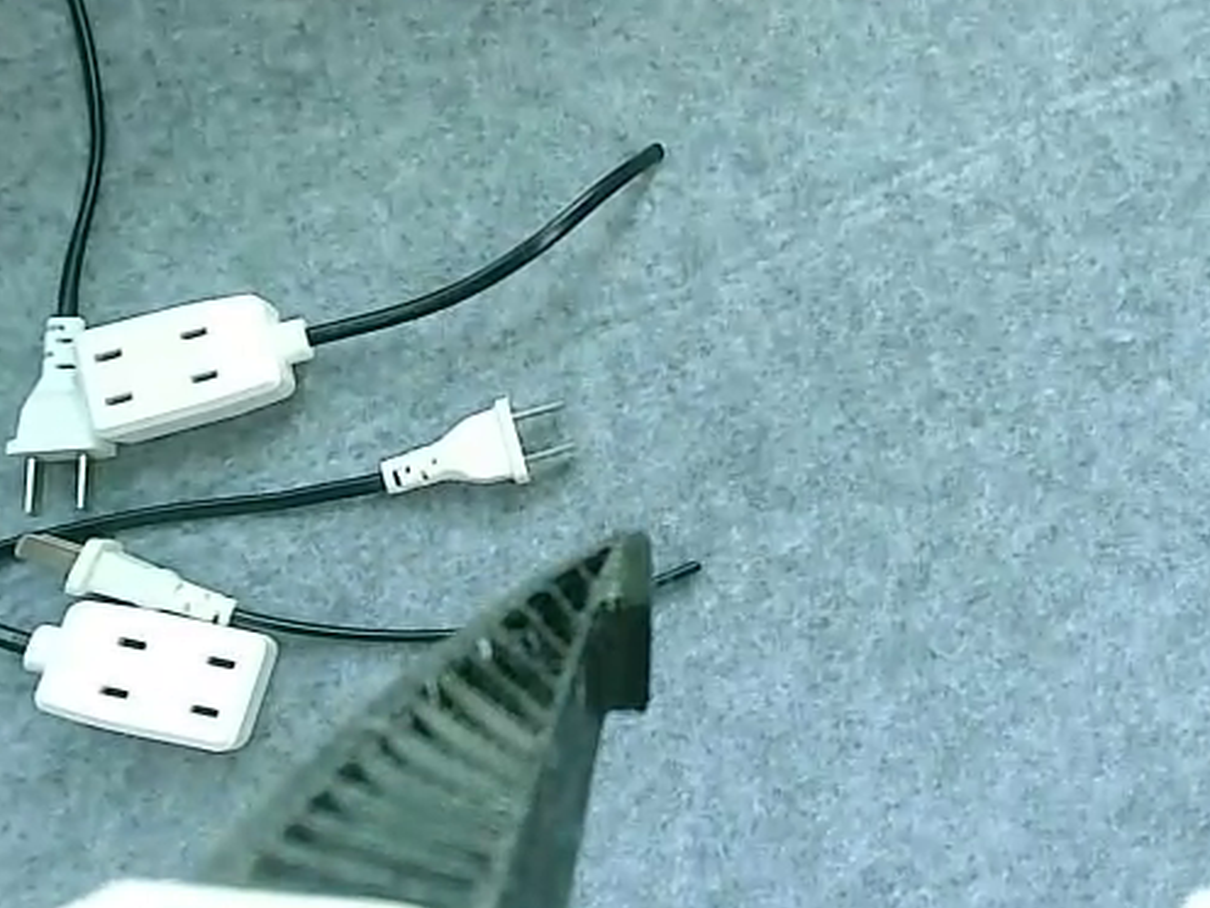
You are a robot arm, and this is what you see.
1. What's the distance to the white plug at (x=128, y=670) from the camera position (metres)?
0.275 m, roughly.
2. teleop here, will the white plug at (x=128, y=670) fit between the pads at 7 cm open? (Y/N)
Y
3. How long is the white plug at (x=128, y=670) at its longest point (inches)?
Probably 2.3 in.
